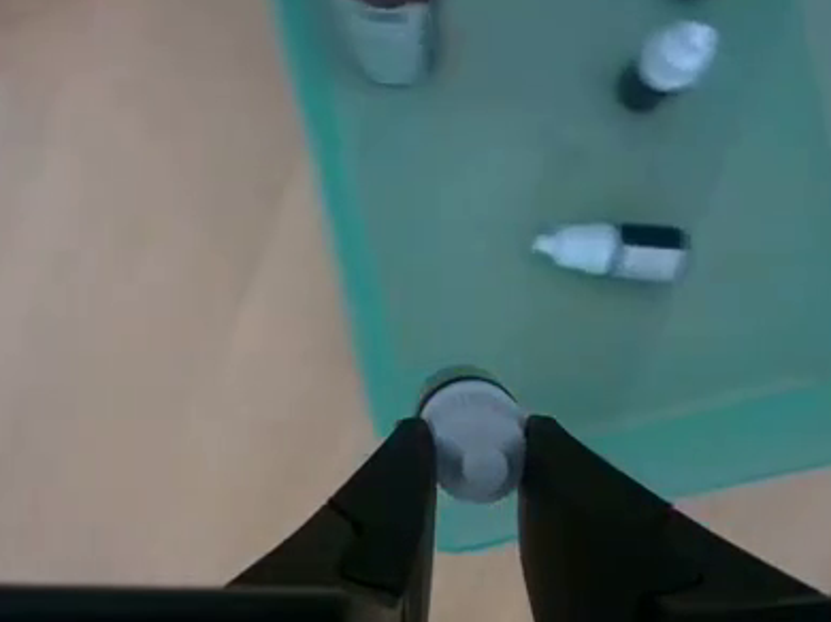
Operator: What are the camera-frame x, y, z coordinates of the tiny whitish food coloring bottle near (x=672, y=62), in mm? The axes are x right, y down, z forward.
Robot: (84, -81, 204)
